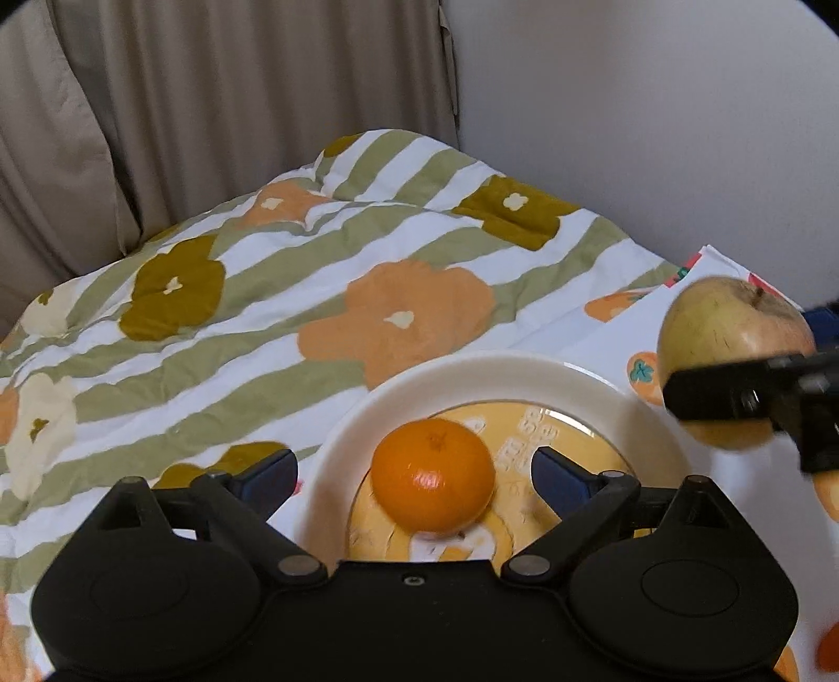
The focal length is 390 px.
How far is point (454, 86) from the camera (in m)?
1.03
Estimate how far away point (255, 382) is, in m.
0.50
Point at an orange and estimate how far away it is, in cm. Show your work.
Position in the image: (432, 472)
Edges: (370, 476), (494, 476)
Size in the image = 494 - 370 = 124 px
True size: about 5.8 cm
Depth = focal length * true size / size in the image = 390 * 5.8 / 124 = 18.2 cm
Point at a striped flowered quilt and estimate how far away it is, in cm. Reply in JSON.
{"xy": [231, 339], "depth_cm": 57.0}
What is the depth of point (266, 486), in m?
0.12
